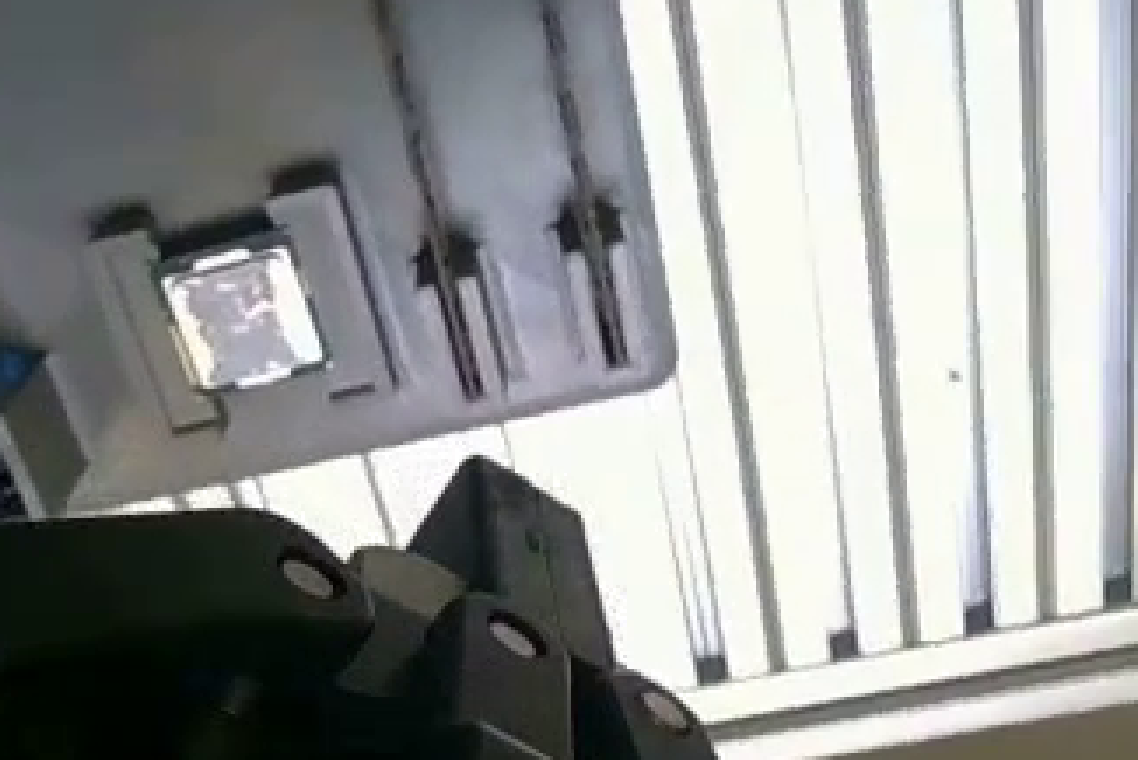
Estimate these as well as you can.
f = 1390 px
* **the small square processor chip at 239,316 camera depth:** 13.3 inches
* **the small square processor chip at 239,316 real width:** 1.3 inches
